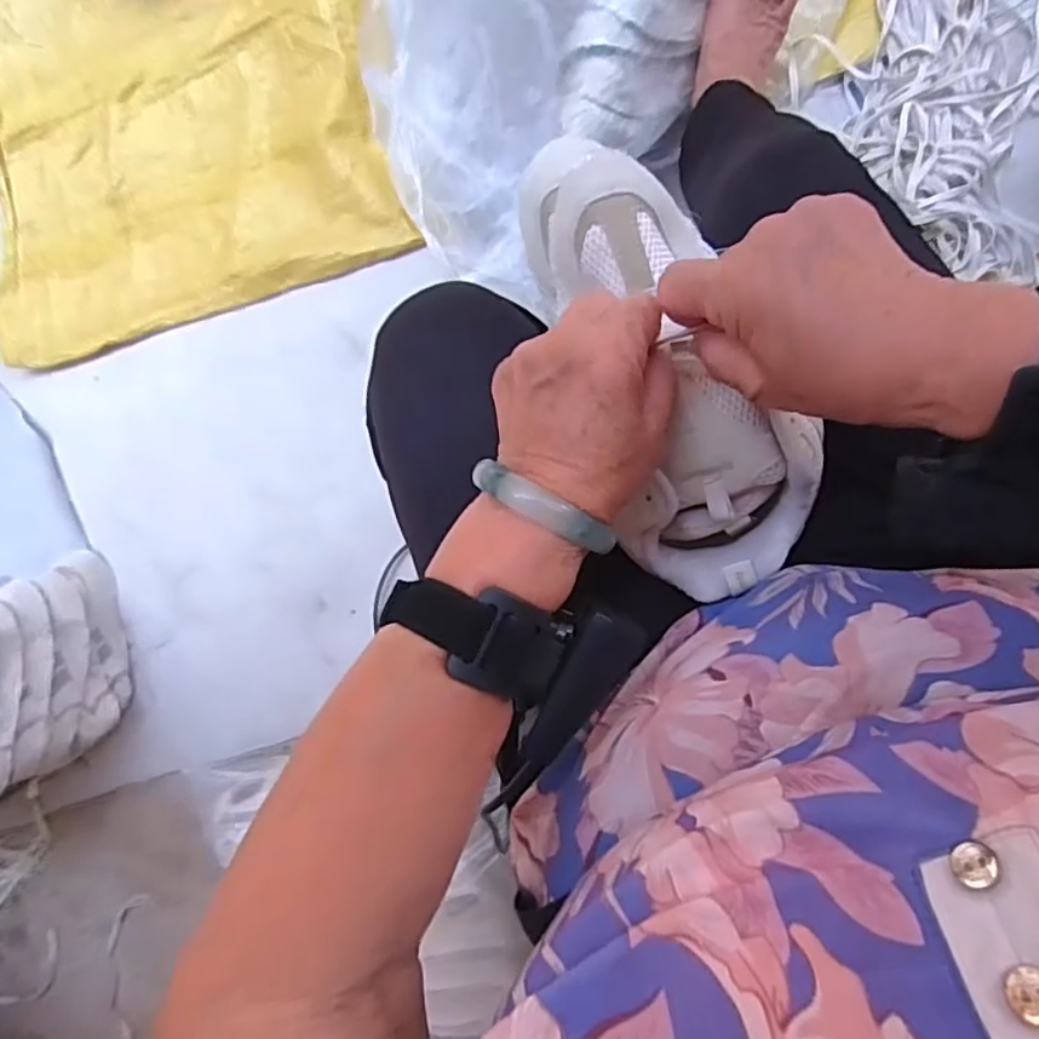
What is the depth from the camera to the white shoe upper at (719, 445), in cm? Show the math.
Edge pixels: (570, 135), (722, 600)
True span across the view ~ 25.6 cm
Span in the image = sqrt((722 - 570)**2 + (600 - 135)**2) = 489 px
Focal length ~ 690 px
Depth = focal length * true span / span in the image = 690 * 25.6 / 489 = 36.1 cm
